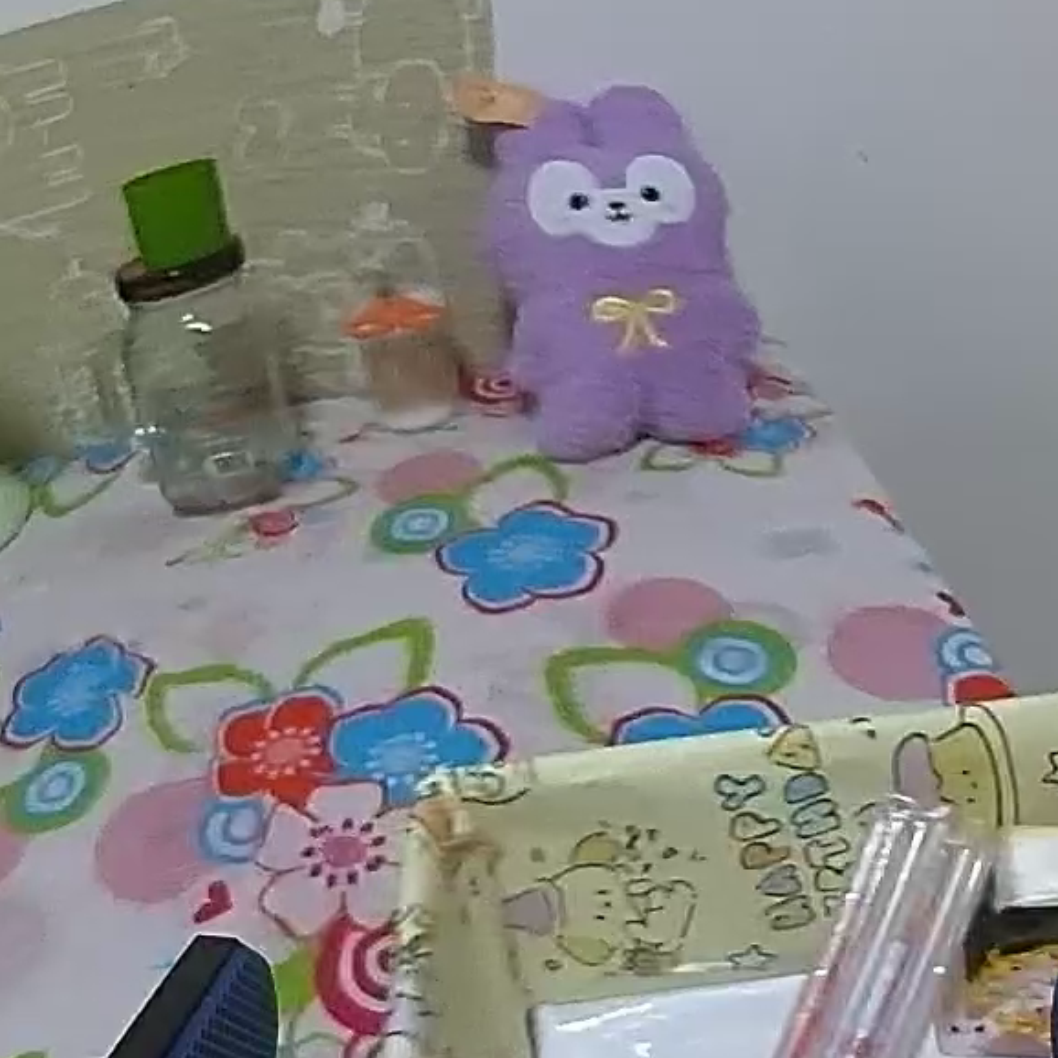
which way does the green lid need to move to get to the purple plush toy? left or right? -> Right
Does the purple plush toy stay within the width that fits between gripper fingers opened to 30cm? True or false? -> True
In this wrist-camera shot, is the green lid to the right or the left of the yellow cartoon-print fabric bin seen at 573,872? -> Left
Up or down: where is the purple plush toy in the image relative to the yellow cartoon-print fabric bin seen at 573,872? -> Up
What depth direction, closer to the camera or farther from it, takes the purple plush toy to the yellow cartoon-print fabric bin seen at 573,872? -> Closer
If the robot picked up the green lid and carried it over to the yellow cartoon-print fabric bin seen at 573,872, would it move up or down in the image? -> Down
Toward the green lid: does the yellow cartoon-print fabric bin seen at 573,872 go closer to the camera or farther from the camera? -> Farther
